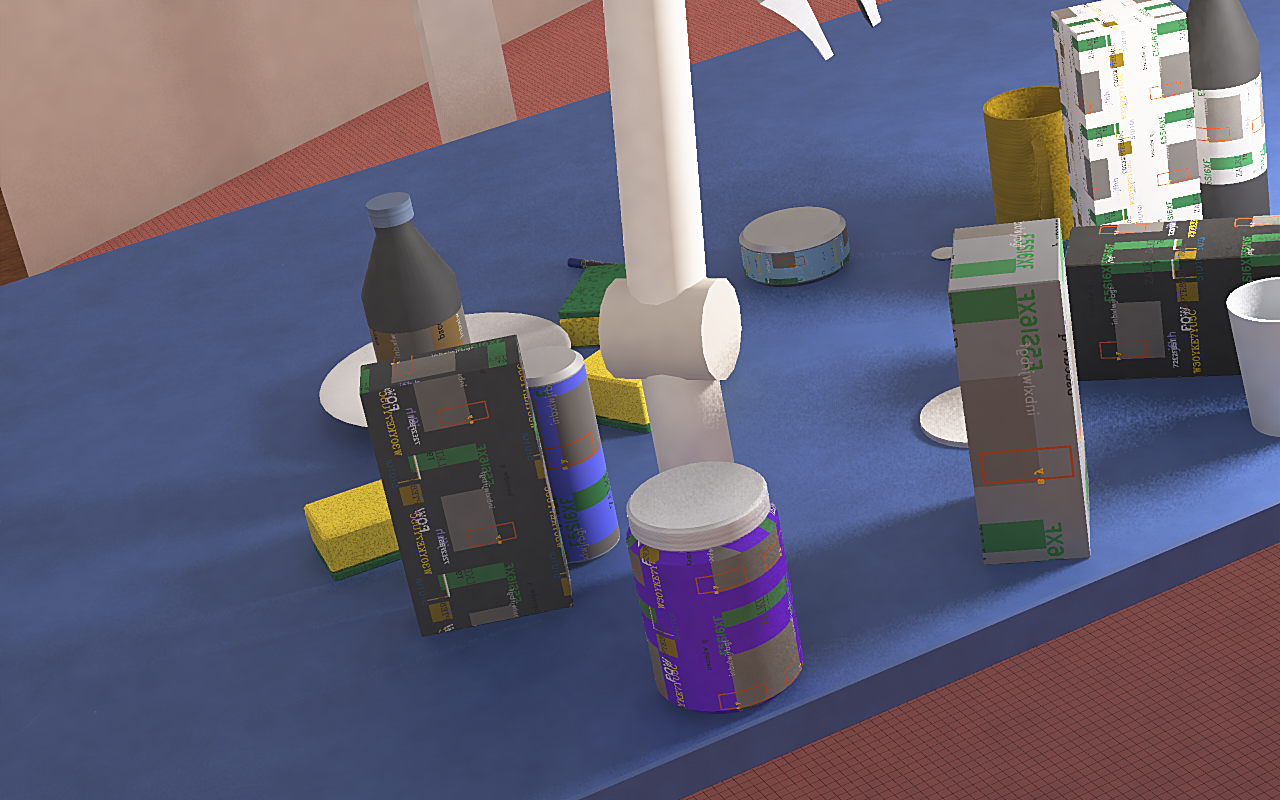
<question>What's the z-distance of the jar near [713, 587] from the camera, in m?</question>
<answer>1.28</answer>
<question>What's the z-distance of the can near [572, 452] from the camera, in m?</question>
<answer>1.47</answer>
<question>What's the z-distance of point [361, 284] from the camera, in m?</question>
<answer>2.01</answer>
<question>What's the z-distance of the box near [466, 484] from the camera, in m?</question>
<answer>1.42</answer>
